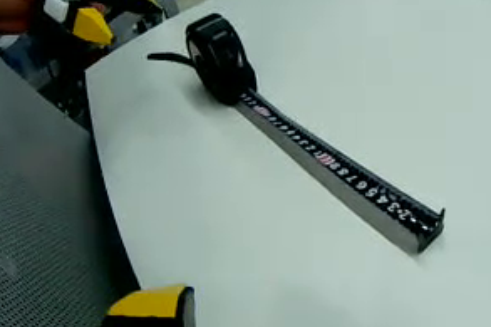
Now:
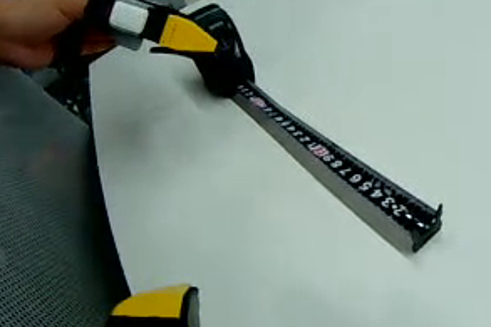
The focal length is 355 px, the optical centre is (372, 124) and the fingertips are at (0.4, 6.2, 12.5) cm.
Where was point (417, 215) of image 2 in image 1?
[421, 219]
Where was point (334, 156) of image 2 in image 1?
[340, 164]
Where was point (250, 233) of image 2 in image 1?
[260, 238]
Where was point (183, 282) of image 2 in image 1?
[179, 282]
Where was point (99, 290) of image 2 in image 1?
[105, 294]
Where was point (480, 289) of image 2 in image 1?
[480, 287]
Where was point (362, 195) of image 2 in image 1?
[369, 200]
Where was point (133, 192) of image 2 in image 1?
[138, 199]
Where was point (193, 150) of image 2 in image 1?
[197, 156]
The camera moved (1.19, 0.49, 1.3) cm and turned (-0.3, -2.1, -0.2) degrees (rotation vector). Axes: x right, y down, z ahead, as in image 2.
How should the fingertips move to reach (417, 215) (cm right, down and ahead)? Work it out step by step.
In image 1: (421, 219)
Lens distortion: small
With the camera's turn undone = (421, 219) rotated by (0.3, 2.1, 0.2) degrees = (434, 218)
Disparity in x = 434 - 417 = 17 px
Pixels from centre = 434 - 372 = 62 px
Depth = (focal length * move right - pixels from centre * move ahead) / disparity = (355 * 1.19 - 62 * 1.3) / 17 = (422.45 - 80.6) / 17 = 341.85 / 17 = 20.1 cm
Right of the camera ~ 2.6 cm
Down from the camera ~ 5.3 cm
From the fingertips = (right, down, depth) - fingertips = (2.6, 5.3, 20.1) - (0.4, 6.2, 12.5) = (2.2, -0.9, 7.6) cm
Between the fingers? no
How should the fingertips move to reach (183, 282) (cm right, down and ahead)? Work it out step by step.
In image 1: (179, 282)
Lens distortion: too large to triangulate
Estimated depth ~ 18.8 cm
Right of the camera ~ -12.1 cm
Down from the camera ~ 10.1 cm
From the fingertips = (right, down, depth) - fingertips = (-12.1, 10.1, 18.8) - (0.4, 6.2, 12.5) = (-12.5, 3.9, 6.3) cm
Between the fingers? no
